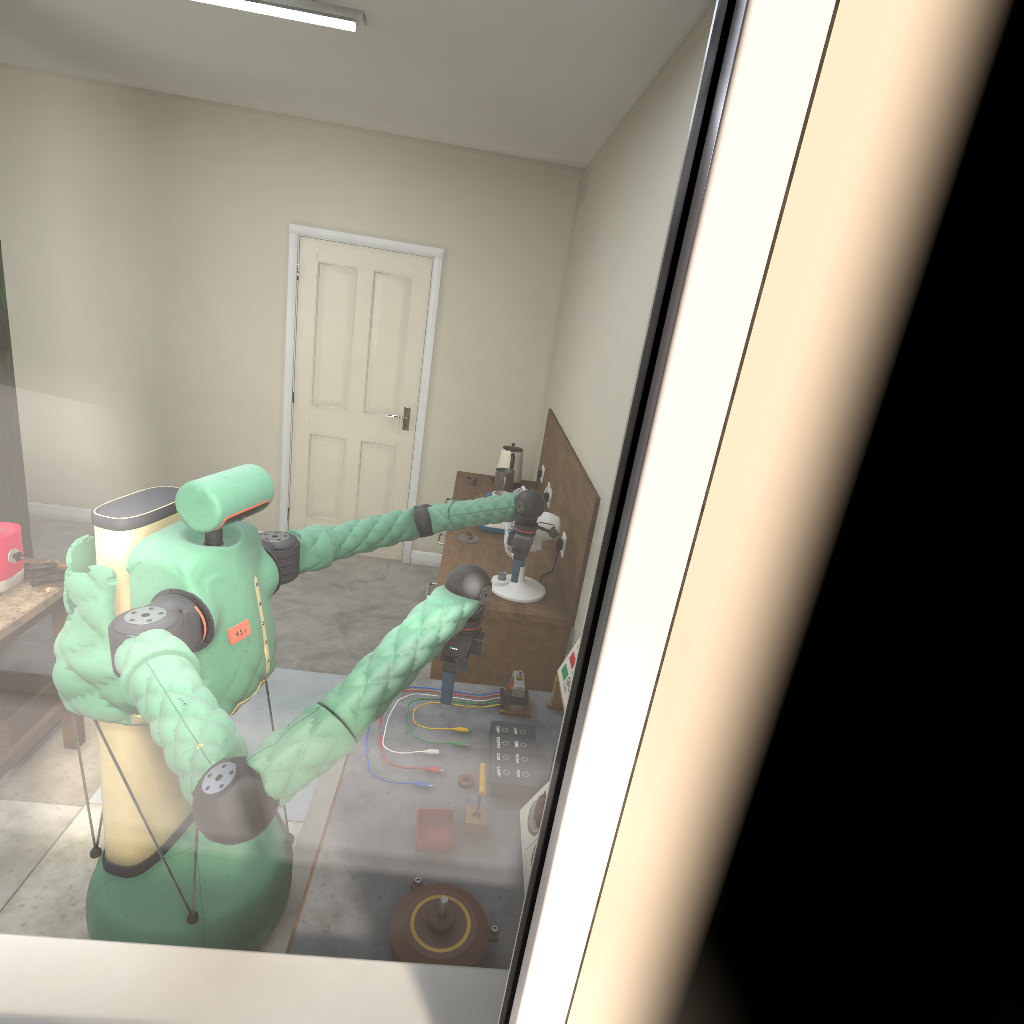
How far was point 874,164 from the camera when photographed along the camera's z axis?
0.38 meters

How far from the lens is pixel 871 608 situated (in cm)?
47.6

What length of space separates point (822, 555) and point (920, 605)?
0.307 ft

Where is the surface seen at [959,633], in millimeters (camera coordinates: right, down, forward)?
(349, 95, 486)

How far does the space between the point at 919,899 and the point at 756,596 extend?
37.2 centimetres

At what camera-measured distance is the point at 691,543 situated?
454 mm

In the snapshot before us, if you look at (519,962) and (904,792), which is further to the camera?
(519,962)

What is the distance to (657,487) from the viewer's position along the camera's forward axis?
438 mm

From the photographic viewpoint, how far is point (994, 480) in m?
0.45

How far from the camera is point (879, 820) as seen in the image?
546 millimetres

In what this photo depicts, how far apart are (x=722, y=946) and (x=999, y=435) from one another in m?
0.51

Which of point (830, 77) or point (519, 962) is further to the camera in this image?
point (519, 962)

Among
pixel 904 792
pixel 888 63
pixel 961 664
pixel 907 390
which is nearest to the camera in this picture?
pixel 888 63

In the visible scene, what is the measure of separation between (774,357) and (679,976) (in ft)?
1.91

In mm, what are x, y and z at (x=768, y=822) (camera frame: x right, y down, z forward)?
(223, 270, 543)

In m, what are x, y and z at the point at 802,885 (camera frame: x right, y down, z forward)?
(0.265, 0.341, 0.569)

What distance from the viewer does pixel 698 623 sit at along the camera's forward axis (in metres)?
0.47

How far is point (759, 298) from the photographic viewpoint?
1.313ft

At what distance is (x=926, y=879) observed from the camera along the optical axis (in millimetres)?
572

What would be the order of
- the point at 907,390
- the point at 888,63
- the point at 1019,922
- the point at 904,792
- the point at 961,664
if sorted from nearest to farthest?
the point at 888,63 < the point at 907,390 < the point at 961,664 < the point at 904,792 < the point at 1019,922

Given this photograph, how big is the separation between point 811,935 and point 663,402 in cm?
53.6

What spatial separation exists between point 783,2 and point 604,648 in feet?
1.37

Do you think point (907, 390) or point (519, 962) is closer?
point (907, 390)
